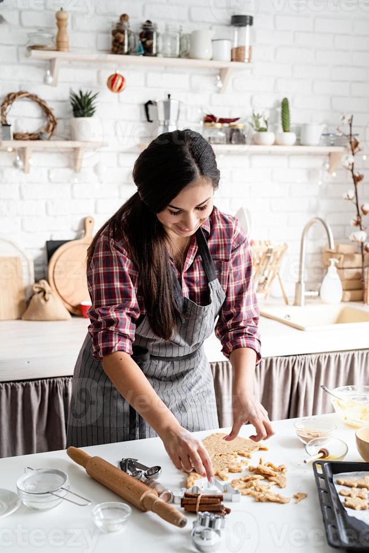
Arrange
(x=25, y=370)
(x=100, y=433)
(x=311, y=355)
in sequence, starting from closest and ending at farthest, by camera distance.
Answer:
(x=100, y=433) → (x=25, y=370) → (x=311, y=355)

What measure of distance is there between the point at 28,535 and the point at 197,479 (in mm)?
379

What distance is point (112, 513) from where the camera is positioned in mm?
1146

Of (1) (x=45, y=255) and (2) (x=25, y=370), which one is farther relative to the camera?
(1) (x=45, y=255)

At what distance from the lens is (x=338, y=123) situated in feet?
11.1

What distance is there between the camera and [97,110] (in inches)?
117

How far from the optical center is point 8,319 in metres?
2.90

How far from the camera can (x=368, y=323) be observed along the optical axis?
2824 mm

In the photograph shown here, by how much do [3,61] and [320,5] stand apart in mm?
1712

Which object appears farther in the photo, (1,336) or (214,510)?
(1,336)

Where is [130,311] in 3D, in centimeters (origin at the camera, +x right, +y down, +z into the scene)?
(-14, 9, 156)

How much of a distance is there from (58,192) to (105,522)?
84.2 inches

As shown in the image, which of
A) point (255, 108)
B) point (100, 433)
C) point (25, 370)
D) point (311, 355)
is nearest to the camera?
point (100, 433)

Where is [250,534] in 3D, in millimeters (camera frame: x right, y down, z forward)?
(121, 477, 1106)

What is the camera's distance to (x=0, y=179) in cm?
290

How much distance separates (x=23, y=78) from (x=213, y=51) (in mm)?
943

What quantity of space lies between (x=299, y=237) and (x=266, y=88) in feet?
2.80

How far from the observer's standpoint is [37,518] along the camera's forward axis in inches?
45.7

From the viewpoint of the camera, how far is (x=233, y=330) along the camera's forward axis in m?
1.73

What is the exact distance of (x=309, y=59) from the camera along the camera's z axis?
3.28 metres

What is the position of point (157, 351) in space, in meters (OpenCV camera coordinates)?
(-0.08, 0.22, 1.72)

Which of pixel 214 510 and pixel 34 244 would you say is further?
pixel 34 244

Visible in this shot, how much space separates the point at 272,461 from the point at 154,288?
1.74 ft
